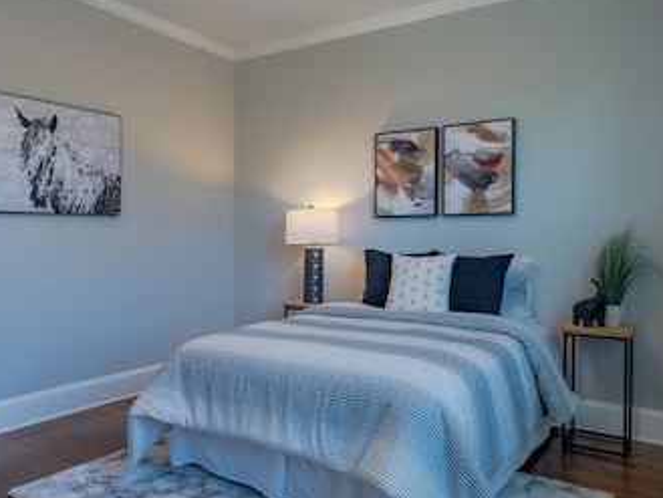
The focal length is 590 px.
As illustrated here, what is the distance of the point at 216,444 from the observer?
257 centimetres

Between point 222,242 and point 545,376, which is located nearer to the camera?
point 545,376

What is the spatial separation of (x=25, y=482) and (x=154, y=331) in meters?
1.70

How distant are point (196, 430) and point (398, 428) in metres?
0.99

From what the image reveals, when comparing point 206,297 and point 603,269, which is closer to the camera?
point 603,269

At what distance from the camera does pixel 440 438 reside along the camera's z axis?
201 centimetres

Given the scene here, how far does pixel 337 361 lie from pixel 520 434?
3.03ft

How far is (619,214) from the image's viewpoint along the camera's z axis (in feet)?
11.4

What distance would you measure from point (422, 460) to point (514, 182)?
2.23 m

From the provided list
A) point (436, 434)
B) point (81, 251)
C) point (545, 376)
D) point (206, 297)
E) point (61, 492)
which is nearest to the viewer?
point (436, 434)

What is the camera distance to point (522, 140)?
3.72 metres

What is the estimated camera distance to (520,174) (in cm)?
372

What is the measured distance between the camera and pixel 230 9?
12.8 feet

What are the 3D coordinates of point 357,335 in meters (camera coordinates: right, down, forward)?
(0.11, 0.41, 2.80)

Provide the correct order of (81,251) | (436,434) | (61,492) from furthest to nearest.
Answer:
(81,251), (61,492), (436,434)

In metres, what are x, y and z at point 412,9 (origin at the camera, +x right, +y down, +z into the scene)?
(0.51, -1.59, 4.00)

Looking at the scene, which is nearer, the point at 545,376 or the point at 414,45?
the point at 545,376

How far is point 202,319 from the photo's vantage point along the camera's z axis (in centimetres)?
457

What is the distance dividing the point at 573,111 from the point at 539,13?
0.64m

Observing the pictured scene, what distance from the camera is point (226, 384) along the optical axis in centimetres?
245

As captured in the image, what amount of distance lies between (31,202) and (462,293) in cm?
254

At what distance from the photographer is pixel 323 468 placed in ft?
7.50

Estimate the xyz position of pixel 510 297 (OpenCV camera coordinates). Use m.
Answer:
(1.00, 0.28, 3.49)
